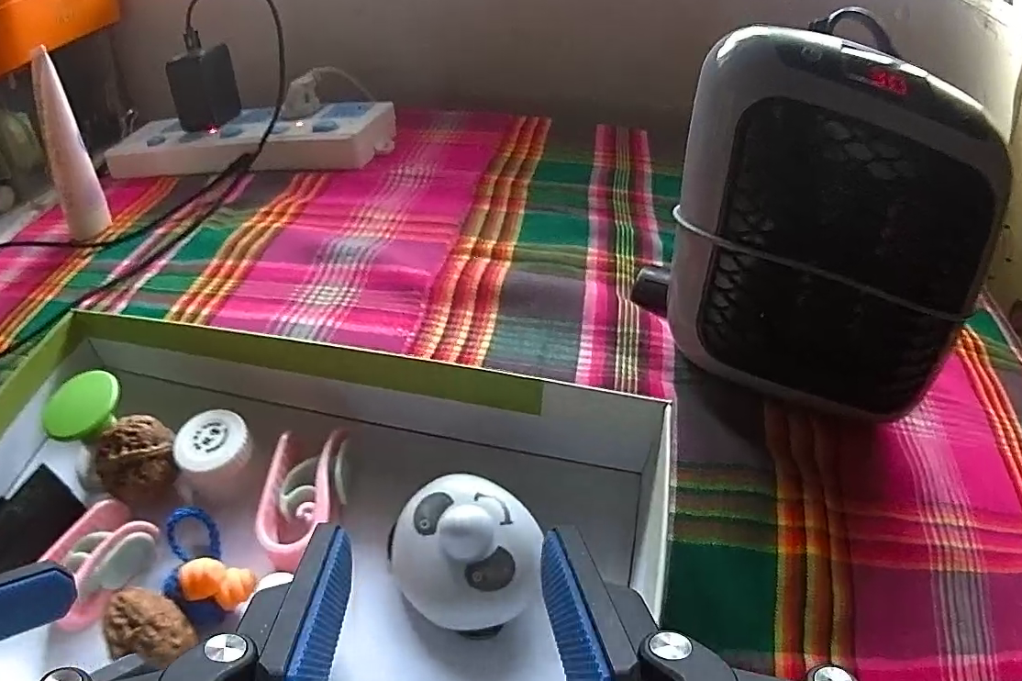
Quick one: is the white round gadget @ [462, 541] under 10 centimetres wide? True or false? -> True
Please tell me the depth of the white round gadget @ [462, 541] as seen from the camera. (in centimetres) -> Approximately 14.1 centimetres
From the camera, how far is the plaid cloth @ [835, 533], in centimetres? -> Approximately 15.2 centimetres
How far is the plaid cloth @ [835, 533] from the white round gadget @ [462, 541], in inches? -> Approximately 5.0 inches
